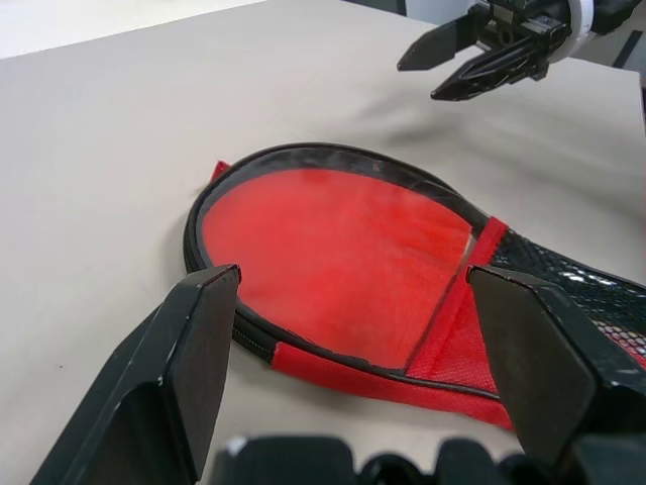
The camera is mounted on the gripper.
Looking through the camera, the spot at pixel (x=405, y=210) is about 0.25 m away.
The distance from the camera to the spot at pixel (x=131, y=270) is 0.21 m.
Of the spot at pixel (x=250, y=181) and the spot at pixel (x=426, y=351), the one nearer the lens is the spot at pixel (x=426, y=351).
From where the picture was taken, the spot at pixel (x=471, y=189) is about 0.31 m away.
